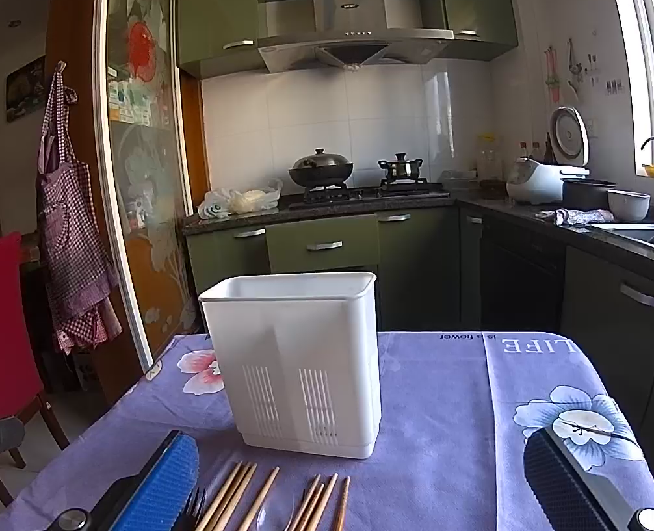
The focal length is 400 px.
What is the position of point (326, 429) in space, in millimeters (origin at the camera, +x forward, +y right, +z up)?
(329, -2, -142)

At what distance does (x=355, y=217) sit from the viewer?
1717 mm

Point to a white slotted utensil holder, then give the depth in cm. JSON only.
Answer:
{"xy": [301, 362], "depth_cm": 31.4}

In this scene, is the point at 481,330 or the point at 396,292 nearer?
the point at 481,330

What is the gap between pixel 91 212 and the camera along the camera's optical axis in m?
1.212

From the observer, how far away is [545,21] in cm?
154.2

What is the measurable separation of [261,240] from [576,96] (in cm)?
161.9

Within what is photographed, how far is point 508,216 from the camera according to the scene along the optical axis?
4.083 feet

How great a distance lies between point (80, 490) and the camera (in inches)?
11.89

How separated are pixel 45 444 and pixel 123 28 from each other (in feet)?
6.196

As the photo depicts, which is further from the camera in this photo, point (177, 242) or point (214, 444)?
point (177, 242)

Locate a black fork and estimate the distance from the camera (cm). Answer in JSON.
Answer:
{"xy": [187, 524], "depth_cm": 26.3}

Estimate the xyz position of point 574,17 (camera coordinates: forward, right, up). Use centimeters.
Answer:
(132.2, 108.1, 120.5)

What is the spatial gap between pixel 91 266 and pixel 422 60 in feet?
6.572

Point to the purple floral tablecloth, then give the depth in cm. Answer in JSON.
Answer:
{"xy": [424, 515], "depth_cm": 25.6}

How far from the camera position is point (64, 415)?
1749 mm

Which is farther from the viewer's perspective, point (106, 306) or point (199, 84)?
point (199, 84)

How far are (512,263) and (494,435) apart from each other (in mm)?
1053

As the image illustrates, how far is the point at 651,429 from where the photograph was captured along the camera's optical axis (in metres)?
0.563

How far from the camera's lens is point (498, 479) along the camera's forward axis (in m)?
0.277
